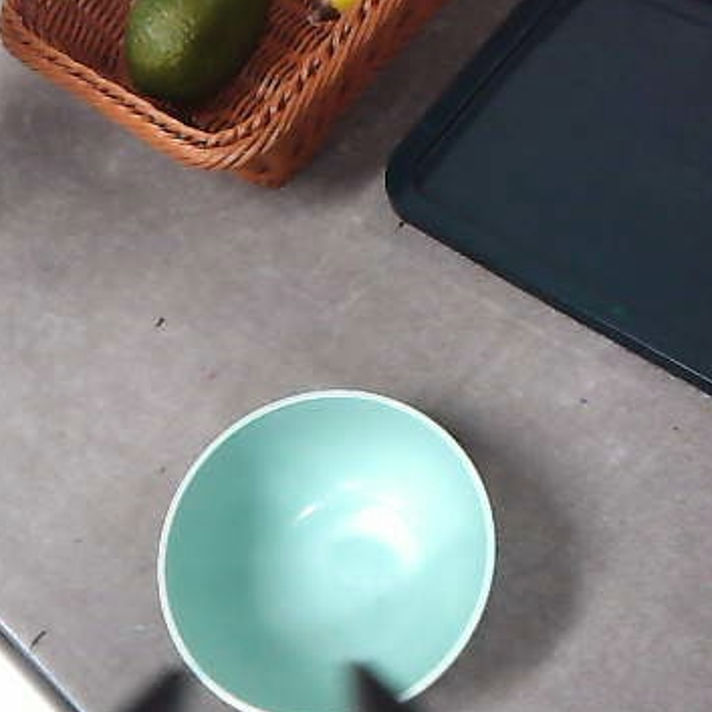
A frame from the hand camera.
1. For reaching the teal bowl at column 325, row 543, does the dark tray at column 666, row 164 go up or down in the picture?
down
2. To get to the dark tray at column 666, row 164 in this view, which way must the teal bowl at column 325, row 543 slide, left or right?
right
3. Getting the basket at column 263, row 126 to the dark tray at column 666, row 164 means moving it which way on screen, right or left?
right
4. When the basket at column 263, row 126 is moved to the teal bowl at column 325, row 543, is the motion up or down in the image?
down
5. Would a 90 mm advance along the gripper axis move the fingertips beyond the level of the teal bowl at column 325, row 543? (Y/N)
N
